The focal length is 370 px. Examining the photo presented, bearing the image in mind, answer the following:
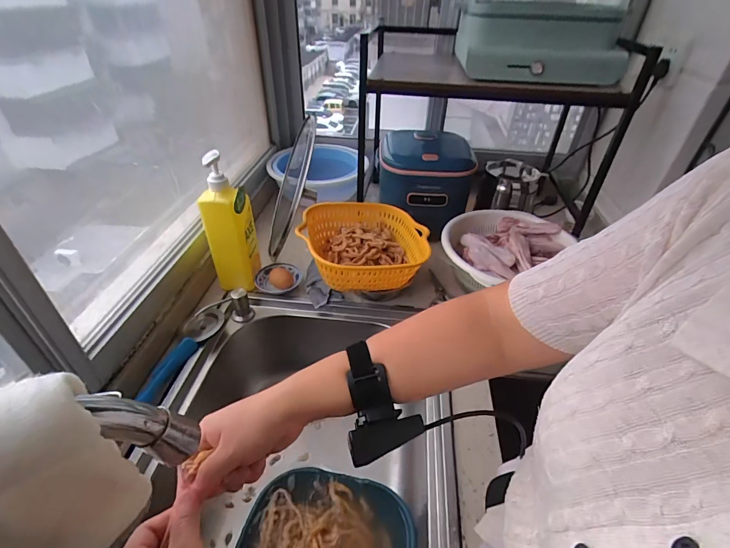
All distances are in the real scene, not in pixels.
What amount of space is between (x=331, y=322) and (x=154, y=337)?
31.5 centimetres

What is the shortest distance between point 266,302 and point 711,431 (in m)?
0.693

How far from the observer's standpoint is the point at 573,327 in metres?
0.278

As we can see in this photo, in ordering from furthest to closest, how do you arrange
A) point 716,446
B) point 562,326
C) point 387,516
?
point 387,516 → point 562,326 → point 716,446

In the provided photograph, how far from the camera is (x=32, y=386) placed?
7.43 inches

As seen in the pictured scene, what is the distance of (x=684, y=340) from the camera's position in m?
0.185

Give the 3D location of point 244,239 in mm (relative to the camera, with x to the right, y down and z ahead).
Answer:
(-234, -66, 721)

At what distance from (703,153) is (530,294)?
0.727 meters

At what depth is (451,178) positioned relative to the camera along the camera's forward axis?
832 mm

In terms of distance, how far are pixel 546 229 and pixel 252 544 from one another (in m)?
0.778

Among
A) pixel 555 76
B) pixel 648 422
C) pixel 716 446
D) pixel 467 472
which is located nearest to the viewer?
pixel 716 446

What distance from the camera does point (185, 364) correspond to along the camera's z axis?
0.626 meters

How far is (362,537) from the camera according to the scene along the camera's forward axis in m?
0.563

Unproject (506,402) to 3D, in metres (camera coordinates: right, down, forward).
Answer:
(0.139, 0.126, 0.364)

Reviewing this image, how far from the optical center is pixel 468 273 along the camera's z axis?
2.236 ft

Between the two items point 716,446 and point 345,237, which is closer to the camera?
point 716,446

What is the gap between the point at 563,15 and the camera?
66.7cm

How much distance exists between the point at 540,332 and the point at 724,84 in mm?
734

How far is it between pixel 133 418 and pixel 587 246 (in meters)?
0.332

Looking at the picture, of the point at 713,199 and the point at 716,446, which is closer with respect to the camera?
the point at 716,446

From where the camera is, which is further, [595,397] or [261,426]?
[261,426]

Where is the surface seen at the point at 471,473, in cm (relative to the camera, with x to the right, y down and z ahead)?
(14.6, 27.3, 50.7)

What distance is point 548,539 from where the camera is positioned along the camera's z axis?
0.741ft
